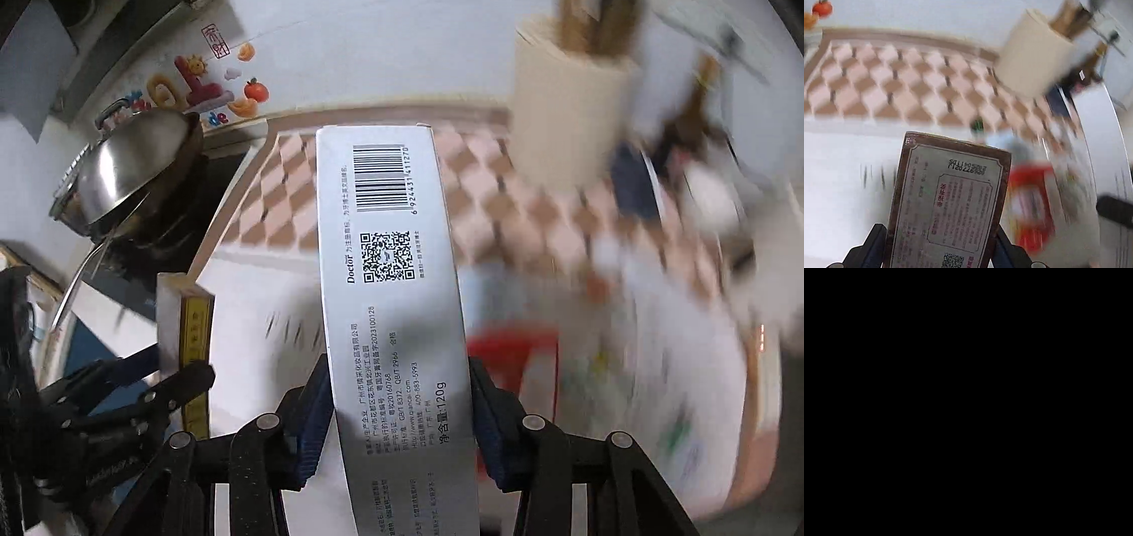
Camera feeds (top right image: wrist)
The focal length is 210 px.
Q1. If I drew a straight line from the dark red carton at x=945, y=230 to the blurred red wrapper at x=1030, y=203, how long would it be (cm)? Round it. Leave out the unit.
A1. 26

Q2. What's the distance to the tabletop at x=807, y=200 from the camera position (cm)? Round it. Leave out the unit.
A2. 22

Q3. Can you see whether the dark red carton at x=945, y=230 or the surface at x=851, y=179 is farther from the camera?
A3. surface at x=851, y=179

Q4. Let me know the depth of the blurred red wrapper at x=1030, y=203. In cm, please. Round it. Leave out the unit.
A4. 32

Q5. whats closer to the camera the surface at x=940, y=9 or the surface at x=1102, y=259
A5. surface at x=1102, y=259

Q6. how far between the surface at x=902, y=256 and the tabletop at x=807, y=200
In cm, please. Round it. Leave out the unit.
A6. 23

